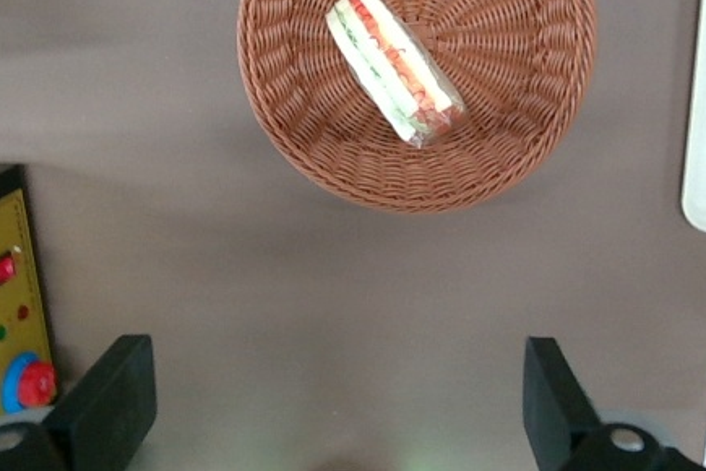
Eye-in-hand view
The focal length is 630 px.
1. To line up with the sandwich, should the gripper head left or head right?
Right.
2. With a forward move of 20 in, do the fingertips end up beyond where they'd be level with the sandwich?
Yes.
